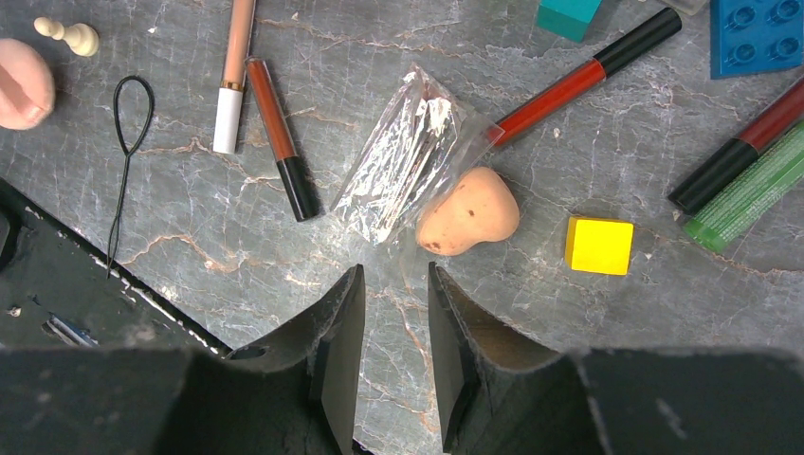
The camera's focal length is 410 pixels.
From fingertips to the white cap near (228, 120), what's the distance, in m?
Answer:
0.17 m
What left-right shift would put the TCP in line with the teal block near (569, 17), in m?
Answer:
right: 0.08 m
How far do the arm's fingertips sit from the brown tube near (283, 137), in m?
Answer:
0.14 m
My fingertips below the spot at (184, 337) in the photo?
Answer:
nope
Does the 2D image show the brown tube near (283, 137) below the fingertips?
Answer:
nope
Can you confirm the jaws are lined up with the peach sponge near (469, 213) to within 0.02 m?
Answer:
nope
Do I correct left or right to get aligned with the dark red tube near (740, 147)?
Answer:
right
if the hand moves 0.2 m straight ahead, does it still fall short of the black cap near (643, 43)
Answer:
nope
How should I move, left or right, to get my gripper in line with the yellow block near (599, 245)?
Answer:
right
